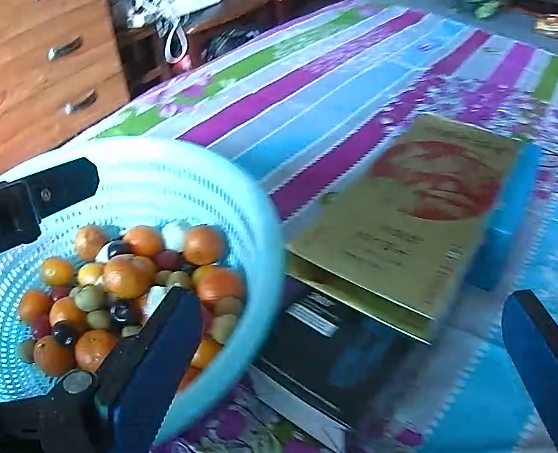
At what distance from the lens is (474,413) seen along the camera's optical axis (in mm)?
304

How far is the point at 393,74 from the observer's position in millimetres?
723

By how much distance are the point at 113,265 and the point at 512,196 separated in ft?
1.230

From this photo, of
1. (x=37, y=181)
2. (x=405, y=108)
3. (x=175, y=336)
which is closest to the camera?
(x=175, y=336)

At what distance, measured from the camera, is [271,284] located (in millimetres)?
291

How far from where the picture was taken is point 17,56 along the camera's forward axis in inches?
37.22

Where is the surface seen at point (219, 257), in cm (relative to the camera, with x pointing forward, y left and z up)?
(40.5, 5.6, -2.9)

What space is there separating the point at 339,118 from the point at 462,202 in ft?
1.126

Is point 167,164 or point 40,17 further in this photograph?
point 40,17

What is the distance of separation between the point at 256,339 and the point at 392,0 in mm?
1108

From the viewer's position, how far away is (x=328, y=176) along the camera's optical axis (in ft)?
1.763

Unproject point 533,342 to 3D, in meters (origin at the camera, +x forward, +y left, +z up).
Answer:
(0.086, -0.058, -0.029)

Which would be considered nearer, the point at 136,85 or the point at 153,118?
the point at 153,118

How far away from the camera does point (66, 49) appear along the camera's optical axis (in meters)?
1.054

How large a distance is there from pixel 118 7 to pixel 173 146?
1096 mm

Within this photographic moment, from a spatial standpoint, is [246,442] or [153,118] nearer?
[246,442]

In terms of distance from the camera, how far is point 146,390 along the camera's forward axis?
0.288ft

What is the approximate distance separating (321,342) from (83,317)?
8.83 inches

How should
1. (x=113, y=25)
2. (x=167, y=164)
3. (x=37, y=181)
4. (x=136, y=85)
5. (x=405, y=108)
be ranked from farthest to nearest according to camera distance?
(x=136, y=85), (x=113, y=25), (x=405, y=108), (x=167, y=164), (x=37, y=181)

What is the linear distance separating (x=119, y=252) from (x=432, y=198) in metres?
0.297

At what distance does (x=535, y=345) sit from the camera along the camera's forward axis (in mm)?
85

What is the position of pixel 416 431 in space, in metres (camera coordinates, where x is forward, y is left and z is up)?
(0.302, -0.101, -0.166)

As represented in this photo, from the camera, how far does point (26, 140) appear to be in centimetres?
107.9
